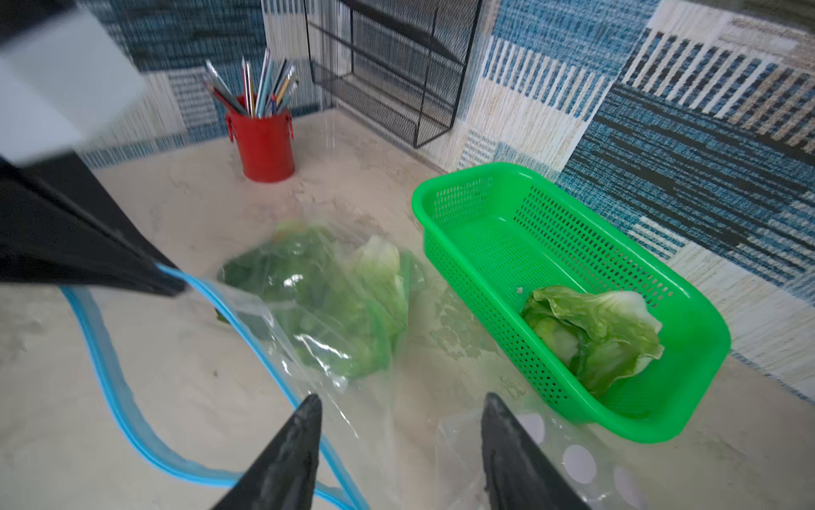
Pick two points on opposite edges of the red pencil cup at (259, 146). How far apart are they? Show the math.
True size ≈ 10.8 cm
Edges: (259, 118), (261, 181)
Size in the image = √((261 - 259)² + (181 - 118)²) = 63 px
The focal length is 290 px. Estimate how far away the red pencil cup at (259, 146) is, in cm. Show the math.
Distance from the camera = focal length × true size / size in the image = 290 × 10.8 / 63 = 49.7 cm
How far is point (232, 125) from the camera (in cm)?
46.9
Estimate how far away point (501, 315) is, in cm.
33.7
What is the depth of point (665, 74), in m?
0.38
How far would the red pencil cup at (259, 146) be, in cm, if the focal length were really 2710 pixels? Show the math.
Distance from the camera = focal length × true size / size in the image = 2710 × 10.8 / 63 = 464.6 cm
